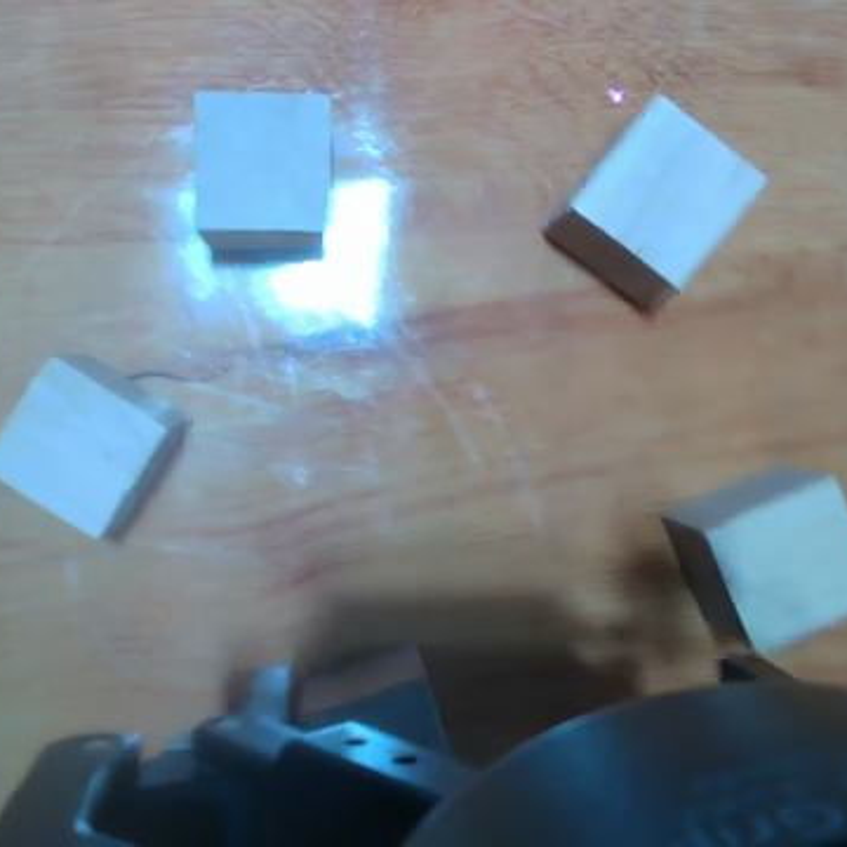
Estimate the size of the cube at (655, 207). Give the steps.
True size ≈ 6.5 cm
Opposite edges: (599, 277), (713, 136)
Apparent size = √((713 - 599)² + (277 - 136)²) = 181 px
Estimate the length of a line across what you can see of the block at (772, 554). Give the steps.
True size ≈ 6.0 cm
Opposite edges: (742, 483), (806, 635)
Apparent size = √((806 - 742)² + (635 - 483)²) = 165 px
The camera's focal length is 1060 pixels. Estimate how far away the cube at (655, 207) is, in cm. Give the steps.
Distance from the camera = focal length × true size / apparent size = 1060 × 6.5 / 181 = 38.1 cm
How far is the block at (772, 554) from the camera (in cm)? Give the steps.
Distance from the camera = focal length × true size / apparent size = 1060 × 6.0 / 165 = 38.5 cm
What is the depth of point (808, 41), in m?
0.423
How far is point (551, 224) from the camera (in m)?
0.409
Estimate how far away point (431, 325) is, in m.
0.426
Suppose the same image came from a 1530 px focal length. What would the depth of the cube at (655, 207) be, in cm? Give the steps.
Distance from the camera = focal length × true size / apparent size = 1530 × 6.5 / 181 = 54.9 cm
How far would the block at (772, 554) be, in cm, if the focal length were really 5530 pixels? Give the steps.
Distance from the camera = focal length × true size / apparent size = 5530 × 6.0 / 165 = 201.1 cm
